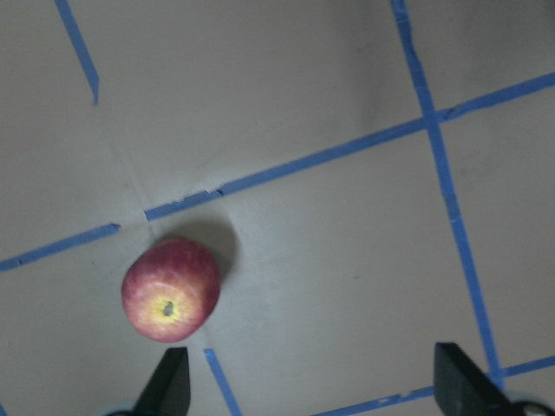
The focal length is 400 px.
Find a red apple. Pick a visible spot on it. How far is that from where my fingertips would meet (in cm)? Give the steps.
Where the fingertips would meet: pixel (308, 353), depth ≈ 16.0 cm
Red apple: pixel (170, 288), depth ≈ 29.4 cm
Forward = object depth - fingertip depth = 29.4 - 16.0 = 13.4 cm
Right of the fingertips ≈ -9.1 cm
Down from the fingertips ≈ 0.1 cm
Straight-line distance = √(forward² + right² + down²) = √(13.4² + (-9.1)² + 0.1²) = 16.2 cm
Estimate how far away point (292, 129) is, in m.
0.322
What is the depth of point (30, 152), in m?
0.341
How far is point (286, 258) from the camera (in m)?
0.350
